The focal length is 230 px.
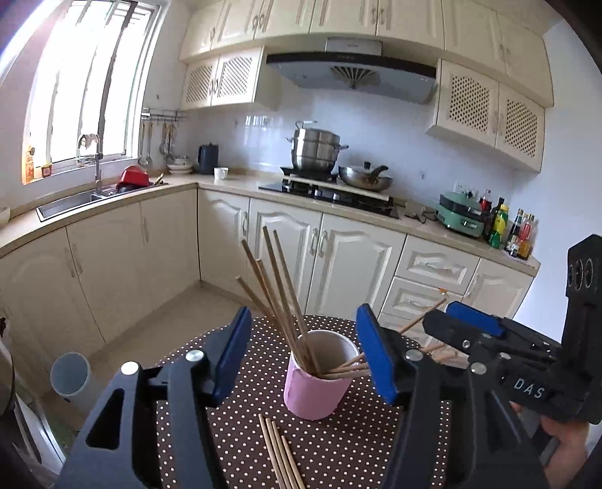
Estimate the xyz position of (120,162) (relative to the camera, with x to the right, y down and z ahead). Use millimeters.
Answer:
(-1358, -662, 1244)

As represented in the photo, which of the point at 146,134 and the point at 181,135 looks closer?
the point at 146,134

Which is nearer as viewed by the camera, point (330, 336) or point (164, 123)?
point (330, 336)

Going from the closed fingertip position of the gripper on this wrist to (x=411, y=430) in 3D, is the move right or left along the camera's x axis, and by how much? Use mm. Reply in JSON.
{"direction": "right", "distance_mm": 28}

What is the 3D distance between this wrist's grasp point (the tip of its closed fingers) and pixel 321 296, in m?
1.22

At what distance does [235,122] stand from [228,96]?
392mm

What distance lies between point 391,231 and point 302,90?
135.8 centimetres

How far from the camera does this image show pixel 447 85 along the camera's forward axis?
95.1 cm

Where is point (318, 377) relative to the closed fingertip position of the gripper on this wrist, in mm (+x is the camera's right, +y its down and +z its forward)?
(19, 115, 117)

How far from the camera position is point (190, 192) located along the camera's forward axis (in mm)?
1431

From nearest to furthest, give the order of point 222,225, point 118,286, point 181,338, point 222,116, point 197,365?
point 197,365 → point 118,286 → point 181,338 → point 222,225 → point 222,116

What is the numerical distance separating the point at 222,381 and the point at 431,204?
5.945ft

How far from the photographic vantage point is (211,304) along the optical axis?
5.270ft

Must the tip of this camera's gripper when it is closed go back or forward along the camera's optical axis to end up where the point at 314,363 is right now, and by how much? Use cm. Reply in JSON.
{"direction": "forward", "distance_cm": 12.2}

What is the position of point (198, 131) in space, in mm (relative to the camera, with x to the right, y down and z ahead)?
(-1044, -1203, 1952)

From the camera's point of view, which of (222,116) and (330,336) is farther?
(222,116)

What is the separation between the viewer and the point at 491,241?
1.06 meters

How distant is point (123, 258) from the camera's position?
102.7 centimetres

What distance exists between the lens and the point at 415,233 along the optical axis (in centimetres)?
102.3

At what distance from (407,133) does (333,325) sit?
5.114 ft

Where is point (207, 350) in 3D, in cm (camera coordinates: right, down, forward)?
(-3.5, 3.7, 7.6)

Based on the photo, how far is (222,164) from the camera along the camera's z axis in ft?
6.52

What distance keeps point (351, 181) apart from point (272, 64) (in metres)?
0.92

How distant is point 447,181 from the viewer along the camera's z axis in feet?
4.69

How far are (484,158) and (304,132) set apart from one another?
4.471 feet

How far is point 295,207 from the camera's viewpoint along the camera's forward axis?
1228 millimetres

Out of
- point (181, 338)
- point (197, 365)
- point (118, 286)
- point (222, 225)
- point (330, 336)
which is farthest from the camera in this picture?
point (222, 225)
